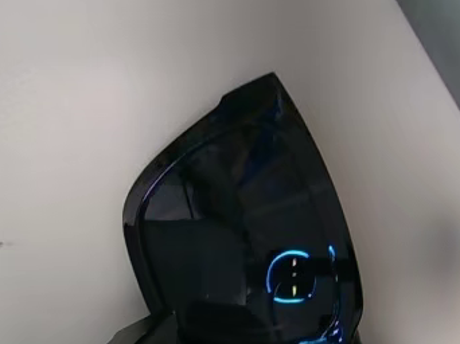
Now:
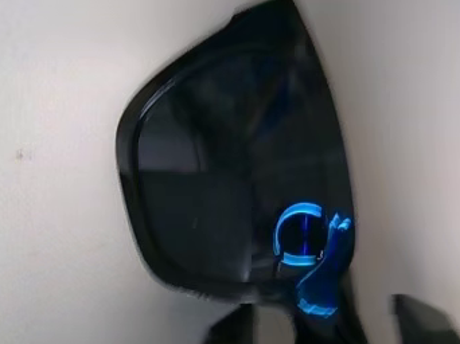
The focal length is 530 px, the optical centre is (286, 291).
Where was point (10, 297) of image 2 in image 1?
out of view
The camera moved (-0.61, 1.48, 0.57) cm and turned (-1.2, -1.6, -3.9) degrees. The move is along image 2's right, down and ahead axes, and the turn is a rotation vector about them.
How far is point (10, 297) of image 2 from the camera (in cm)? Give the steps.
Match in image 1: out of view, so can't triangulate
Estimated depth ≈ 12.3 cm
